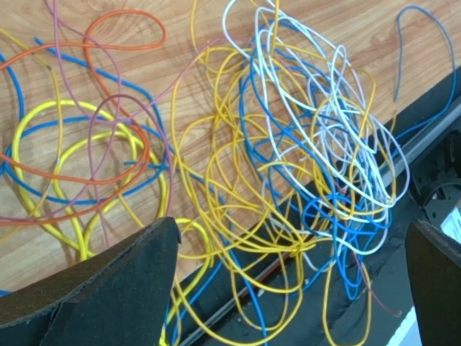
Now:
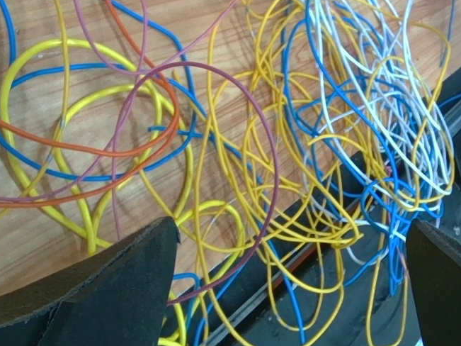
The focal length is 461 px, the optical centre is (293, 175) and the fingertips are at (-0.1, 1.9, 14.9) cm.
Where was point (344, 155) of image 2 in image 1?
[293, 178]
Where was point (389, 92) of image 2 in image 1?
[331, 125]
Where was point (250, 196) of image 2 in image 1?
[212, 214]
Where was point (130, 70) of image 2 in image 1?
[109, 120]
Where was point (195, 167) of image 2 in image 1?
[168, 194]
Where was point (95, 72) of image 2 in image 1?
[84, 123]
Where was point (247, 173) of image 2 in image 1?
[210, 196]
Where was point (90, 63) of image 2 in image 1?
[78, 117]
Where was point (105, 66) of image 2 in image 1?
[89, 118]
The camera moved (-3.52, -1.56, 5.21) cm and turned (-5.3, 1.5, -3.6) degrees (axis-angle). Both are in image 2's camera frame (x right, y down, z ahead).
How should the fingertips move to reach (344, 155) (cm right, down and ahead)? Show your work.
In image 1: (293, 178)
Lens distortion: small
With the camera's turn undone = (293, 178) rotated by (5.3, -1.5, 3.6) degrees = (282, 135)
Disparity in x = 282 − 344 = -62 px
Pixels from centre = 282 − 293 = -11 px
Depth = (focal length × move right − pixels from centre × move ahead) ÷ disparity = (461 × (-3.52) − (-11) × 5.21) ÷ (-62) = (-1622.72 − (-57.31)) ÷ (-62) = -1565.41 ÷ (-62) = 25.2 cm
Right of the camera = (x − centre x) × depth ÷ focal length = (344 − 293) × 25.2 ÷ 461 = 2.8 cm
Down from the camera = (y − centre y) × depth ÷ focal length = (155 − 175) × 25.2 ÷ 461 = -1.1 cm
From the fingertips = (right, down, depth) − fingertips = (2.8, -1.1, 25.2) − (-0.1, 1.9, 14.9) = (2.9, -3.0, 10.3) cm
Would the fingertips close on that exact spot? no
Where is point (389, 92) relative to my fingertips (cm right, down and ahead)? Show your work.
In image 1: (331, 125)
Lens distortion: small
With the camera's turn undone = (331, 125) rotated by (5.3, -1.5, 3.6) degrees = (324, 84)
Disparity in x = 324 − 389 = -65 px
Pixels from centre = 324 − 293 = 31 px
Depth = (focal length × move right − pixels from centre × move ahead) ÷ disparity = (461 × (-3.52) − 31 × 5.21) ÷ (-65) = (-1622.72 − 161.51) ÷ (-65) = -1784.23 ÷ (-65) = 27.4 cm
Right of the camera = (x − centre x) × depth ÷ focal length = (389 − 293) × 27.4 ÷ 461 = 5.7 cm
Down from the camera = (y − centre y) × depth ÷ focal length = (92 − 175) × 27.4 ÷ 461 = -4.9 cm
From the fingertips = (right, down, depth) − fingertips = (5.7, -4.9, 27.4) − (-0.1, 1.9, 14.9) = (5.8, -6.8, 12.5) cm
Would the fingertips close on that exact spot? no
